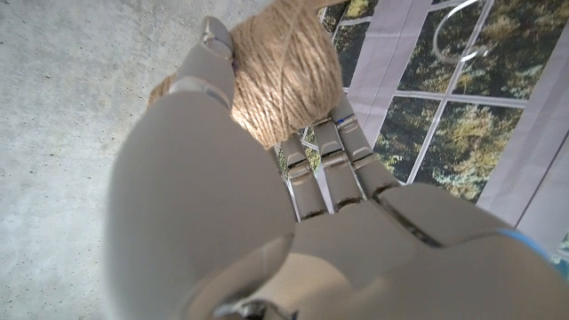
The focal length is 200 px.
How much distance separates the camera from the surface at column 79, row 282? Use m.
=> 0.671m
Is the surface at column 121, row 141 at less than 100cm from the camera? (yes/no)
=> yes
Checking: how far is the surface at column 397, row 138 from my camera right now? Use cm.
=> 50.0cm
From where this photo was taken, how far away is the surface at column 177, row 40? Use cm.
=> 62.1cm
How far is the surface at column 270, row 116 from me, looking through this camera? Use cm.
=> 11.0cm
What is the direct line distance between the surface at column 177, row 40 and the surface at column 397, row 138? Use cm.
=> 69.7cm
